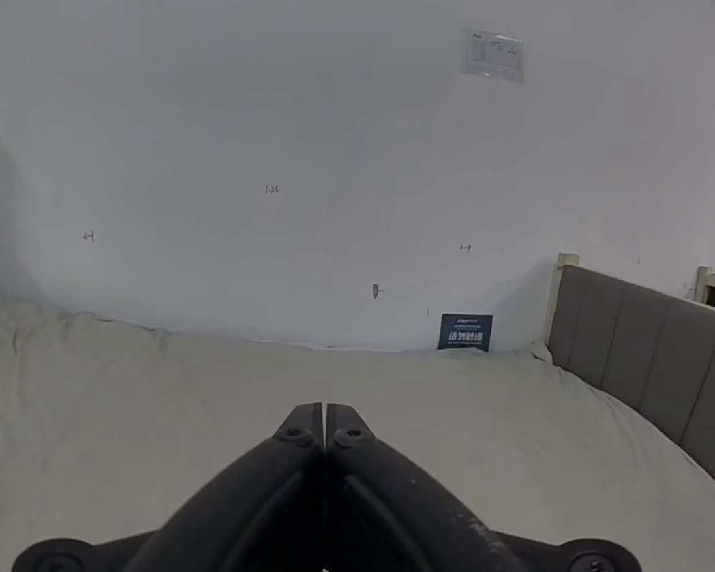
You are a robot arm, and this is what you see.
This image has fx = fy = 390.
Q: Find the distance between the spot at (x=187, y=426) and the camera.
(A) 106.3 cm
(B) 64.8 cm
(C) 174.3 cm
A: B
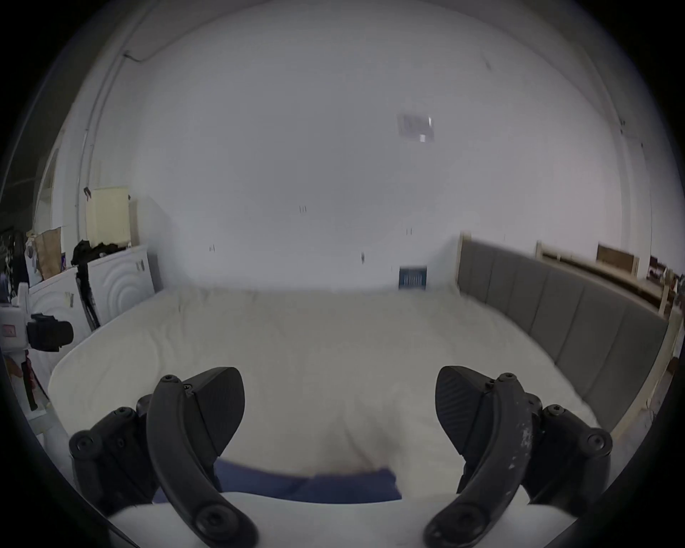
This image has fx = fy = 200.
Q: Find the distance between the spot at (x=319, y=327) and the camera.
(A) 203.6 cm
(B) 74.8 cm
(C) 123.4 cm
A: B
